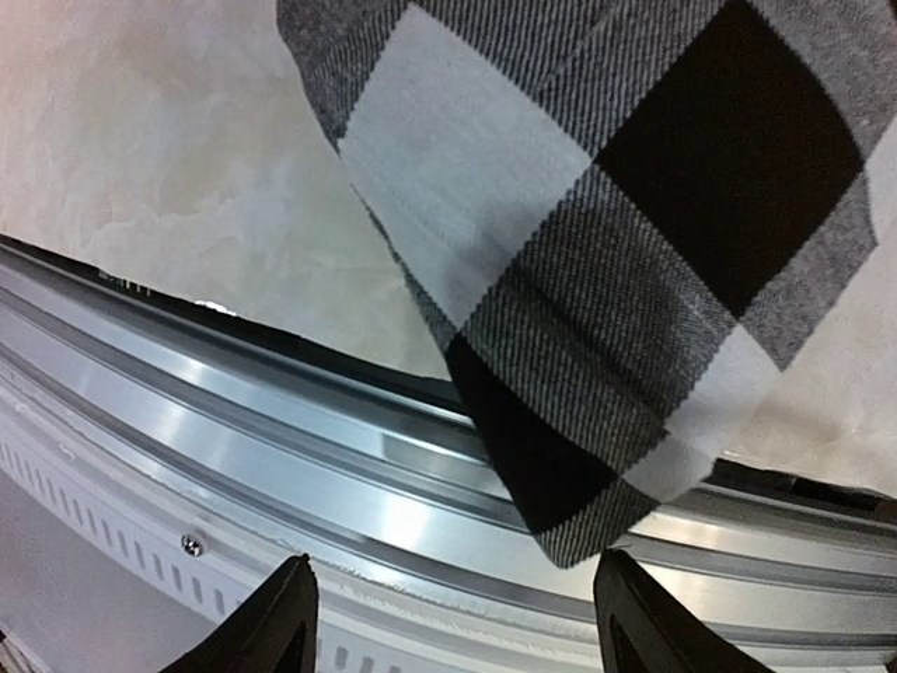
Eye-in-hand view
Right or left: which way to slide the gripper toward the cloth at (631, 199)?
For alignment with the cloth at (631, 199), the direction of travel is right.

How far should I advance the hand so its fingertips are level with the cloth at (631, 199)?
Ignoring sideways offset, the cloth at (631, 199) is ahead of the fingertips along the tool axis by 0.3in.

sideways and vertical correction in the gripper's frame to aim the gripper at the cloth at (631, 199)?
Aligning the claw with the cloth at (631, 199) in gripper coordinates takes 1.0in right and 3.0in up.

